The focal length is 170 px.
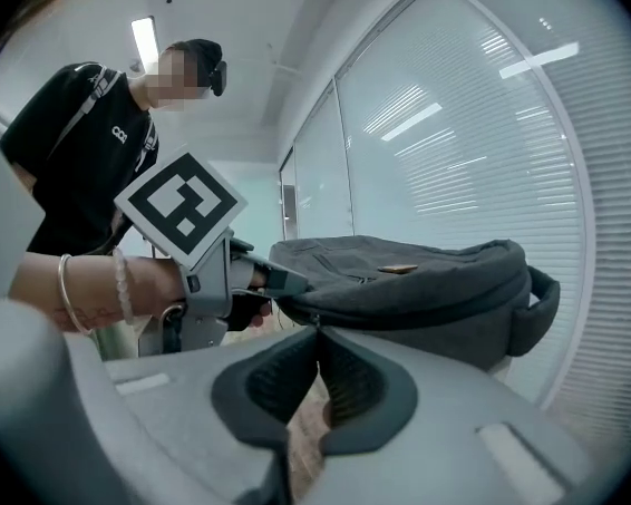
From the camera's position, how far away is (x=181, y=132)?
226.7cm

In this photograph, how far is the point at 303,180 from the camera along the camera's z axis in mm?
1920

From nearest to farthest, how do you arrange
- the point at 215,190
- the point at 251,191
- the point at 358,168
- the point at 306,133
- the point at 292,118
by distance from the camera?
the point at 215,190 → the point at 358,168 → the point at 306,133 → the point at 292,118 → the point at 251,191

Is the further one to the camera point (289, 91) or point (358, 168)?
point (289, 91)

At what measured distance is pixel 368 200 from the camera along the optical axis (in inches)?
38.28

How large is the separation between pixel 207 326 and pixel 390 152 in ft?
3.272

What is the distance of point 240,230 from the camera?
9.223 feet

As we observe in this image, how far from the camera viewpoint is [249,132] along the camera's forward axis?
9.206 feet

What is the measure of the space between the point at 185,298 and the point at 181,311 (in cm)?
1.1

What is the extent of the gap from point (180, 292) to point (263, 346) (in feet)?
0.201

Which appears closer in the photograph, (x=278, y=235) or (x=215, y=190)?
(x=215, y=190)

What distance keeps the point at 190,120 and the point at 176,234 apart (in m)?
4.128

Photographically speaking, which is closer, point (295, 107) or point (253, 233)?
point (295, 107)

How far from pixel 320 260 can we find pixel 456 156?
676 millimetres

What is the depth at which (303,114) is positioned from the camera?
169.4 centimetres

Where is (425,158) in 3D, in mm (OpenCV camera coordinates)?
(482, -409, 597)

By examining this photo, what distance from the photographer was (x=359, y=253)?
1.122 ft

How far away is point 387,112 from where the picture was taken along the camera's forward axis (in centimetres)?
71.3

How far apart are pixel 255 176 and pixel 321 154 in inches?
76.31

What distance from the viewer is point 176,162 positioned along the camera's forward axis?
0.080 m

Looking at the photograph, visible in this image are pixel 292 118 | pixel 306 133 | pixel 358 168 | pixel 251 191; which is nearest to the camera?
pixel 358 168

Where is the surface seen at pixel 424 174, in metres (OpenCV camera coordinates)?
(0.478, -0.341, 0.618)

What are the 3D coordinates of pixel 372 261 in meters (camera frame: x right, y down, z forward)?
(0.104, 0.017, 0.295)
